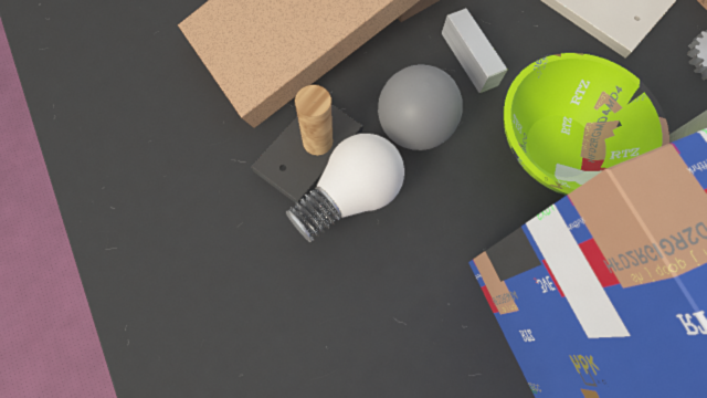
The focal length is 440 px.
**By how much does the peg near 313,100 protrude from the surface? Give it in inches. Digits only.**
2.1

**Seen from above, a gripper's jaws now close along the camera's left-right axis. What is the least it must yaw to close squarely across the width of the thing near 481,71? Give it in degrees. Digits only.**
29

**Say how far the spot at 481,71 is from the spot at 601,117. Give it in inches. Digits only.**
3.7

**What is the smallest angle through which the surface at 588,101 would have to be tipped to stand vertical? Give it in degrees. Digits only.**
41

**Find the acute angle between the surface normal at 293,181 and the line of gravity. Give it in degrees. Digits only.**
0

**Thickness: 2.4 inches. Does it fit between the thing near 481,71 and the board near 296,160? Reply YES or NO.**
YES

